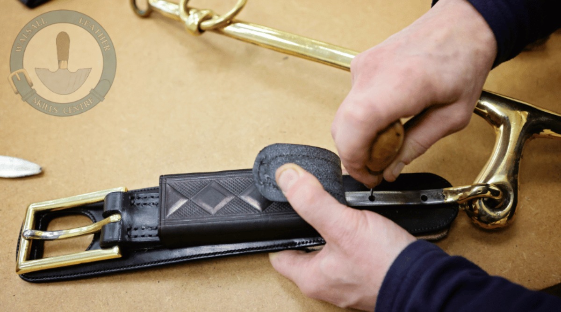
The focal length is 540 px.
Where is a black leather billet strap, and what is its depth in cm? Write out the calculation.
Pixel: (156, 253)
Edges: (31, 247), (455, 206)
Apparent size = sqrt((455 - 31)^2 + (247 - 206)^2) = 426 px
True size ≈ 32.9 cm
Distance from the camera = focal length * true size / apparent size = 540 * 32.9 / 426 = 41.7 cm
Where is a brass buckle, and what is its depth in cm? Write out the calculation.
Pixel: (62, 234)
Edges: (16, 262), (125, 190)
Apparent size = sqrt((125 - 16)^2 + (262 - 190)^2) = 131 px
True size ≈ 10.0 cm
Distance from the camera = focal length * true size / apparent size = 540 * 10.0 / 131 = 41.2 cm
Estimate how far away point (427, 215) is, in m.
0.421
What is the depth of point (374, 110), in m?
0.343
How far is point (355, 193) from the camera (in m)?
0.416
